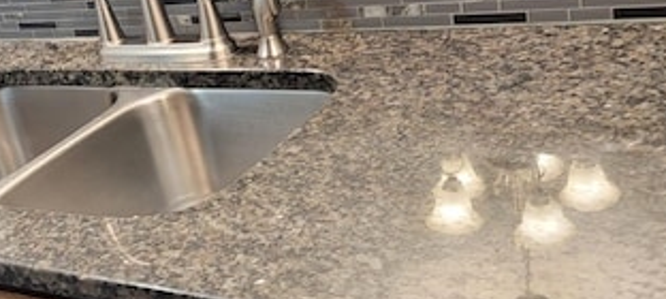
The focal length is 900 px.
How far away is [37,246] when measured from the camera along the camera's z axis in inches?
30.9

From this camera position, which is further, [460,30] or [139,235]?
[460,30]

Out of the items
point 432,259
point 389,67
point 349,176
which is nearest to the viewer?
point 432,259

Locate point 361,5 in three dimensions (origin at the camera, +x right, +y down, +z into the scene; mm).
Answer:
(35, -181, 1150)

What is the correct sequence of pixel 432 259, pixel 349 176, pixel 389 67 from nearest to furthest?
pixel 432 259
pixel 349 176
pixel 389 67

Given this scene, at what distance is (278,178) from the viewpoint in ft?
2.72

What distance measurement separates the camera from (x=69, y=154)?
3.59 ft

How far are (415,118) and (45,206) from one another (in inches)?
18.5

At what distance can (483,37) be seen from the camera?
1.08 meters

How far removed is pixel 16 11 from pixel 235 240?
840 mm

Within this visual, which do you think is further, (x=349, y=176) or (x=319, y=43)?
(x=319, y=43)

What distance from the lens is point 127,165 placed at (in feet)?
3.88

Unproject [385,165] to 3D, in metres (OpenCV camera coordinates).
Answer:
(0.05, 0.01, 0.81)

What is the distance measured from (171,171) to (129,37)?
9.4 inches

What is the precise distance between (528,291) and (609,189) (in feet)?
0.46

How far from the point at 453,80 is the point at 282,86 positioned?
0.74ft

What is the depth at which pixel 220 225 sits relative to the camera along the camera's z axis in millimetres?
765

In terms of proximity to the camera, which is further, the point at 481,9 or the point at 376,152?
the point at 481,9

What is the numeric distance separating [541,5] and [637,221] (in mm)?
449

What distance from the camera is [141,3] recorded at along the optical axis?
3.96 feet

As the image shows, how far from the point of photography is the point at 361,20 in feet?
3.81

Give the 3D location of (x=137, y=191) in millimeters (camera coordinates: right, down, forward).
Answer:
(-264, 56, 1203)

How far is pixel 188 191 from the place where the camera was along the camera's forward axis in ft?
4.02
